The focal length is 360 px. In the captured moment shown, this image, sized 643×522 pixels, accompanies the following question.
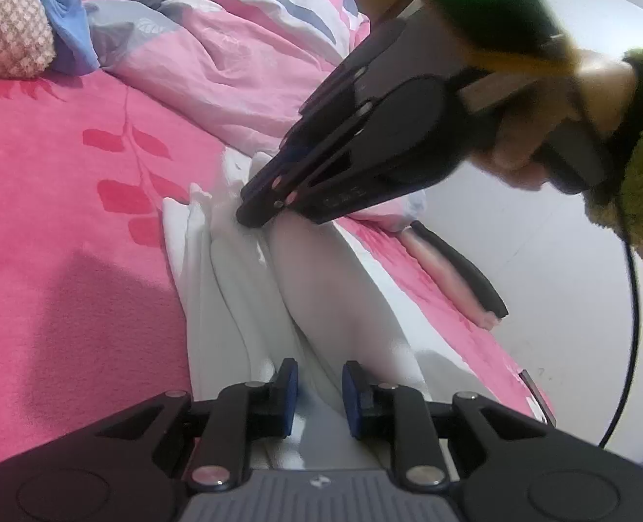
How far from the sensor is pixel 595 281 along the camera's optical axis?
126.7cm

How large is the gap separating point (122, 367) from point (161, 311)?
4.5cm

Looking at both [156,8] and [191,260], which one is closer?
[191,260]

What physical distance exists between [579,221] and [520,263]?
365mm

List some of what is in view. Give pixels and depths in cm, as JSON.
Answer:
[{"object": "pink sheet", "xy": [23, 205], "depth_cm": 14.0}]

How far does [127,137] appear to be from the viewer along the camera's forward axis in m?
0.299

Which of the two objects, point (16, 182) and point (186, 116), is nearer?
point (16, 182)

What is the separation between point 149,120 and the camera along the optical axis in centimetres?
36.5

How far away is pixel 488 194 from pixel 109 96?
1729 mm

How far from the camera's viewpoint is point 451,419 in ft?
0.290

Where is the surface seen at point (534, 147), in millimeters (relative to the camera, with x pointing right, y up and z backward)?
(99, 55, -144)

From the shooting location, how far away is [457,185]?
5.893ft

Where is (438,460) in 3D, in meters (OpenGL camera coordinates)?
(0.024, -0.040, -0.063)

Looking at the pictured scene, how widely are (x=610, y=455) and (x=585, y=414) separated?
64.46 inches

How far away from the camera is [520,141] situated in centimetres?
14.3

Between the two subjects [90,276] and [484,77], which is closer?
[484,77]

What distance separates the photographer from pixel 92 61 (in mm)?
294

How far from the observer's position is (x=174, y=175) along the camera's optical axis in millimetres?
310
